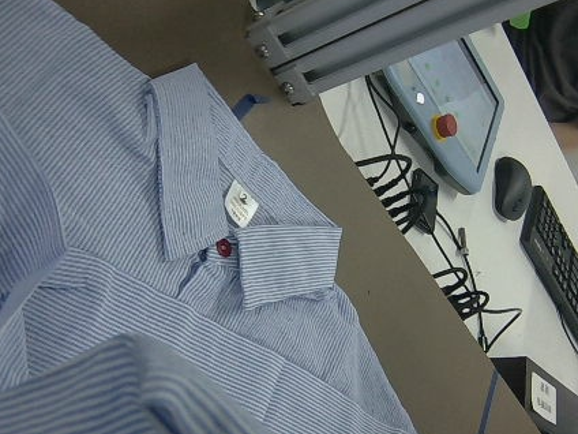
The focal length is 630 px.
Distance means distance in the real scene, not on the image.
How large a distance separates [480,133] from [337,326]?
21.56 inches

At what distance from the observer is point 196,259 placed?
1.272 ft

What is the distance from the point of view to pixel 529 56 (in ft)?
4.686

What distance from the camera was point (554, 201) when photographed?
117.5 cm

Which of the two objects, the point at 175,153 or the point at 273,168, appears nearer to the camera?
the point at 175,153

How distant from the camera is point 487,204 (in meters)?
0.957

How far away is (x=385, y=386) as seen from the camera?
50.3cm

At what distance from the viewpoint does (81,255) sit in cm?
32.5

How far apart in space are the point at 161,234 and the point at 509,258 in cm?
74.3

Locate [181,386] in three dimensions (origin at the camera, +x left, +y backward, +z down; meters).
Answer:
(0.030, -0.176, 0.048)

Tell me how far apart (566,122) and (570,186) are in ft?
0.951

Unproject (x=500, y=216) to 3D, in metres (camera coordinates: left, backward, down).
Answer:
(-0.330, -0.986, -0.001)

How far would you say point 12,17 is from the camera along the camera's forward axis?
0.326 meters

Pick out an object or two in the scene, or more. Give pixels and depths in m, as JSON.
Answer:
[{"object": "small white label", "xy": [240, 201], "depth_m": 0.423}, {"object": "dark red button", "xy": [222, 247], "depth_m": 0.401}]

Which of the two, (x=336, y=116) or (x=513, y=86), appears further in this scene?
(x=513, y=86)

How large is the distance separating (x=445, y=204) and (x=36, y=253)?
641 mm

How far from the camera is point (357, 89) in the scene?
74.4cm

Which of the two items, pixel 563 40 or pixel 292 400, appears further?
pixel 563 40
